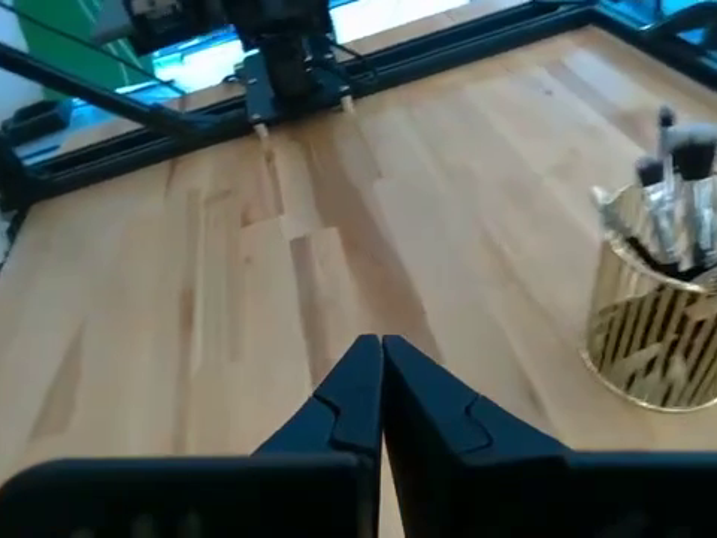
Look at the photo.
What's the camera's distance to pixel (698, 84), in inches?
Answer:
Its depth is about 18.1 inches.
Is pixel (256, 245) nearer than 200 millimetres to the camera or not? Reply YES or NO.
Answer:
NO.
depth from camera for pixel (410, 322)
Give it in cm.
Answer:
Estimated at 34.2 centimetres.
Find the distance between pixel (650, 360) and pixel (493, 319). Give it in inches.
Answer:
They're about 3.8 inches apart.
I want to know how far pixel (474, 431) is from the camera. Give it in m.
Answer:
The camera is 0.065 metres from pixel (474, 431).
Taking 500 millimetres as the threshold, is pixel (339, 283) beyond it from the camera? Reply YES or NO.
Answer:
NO.
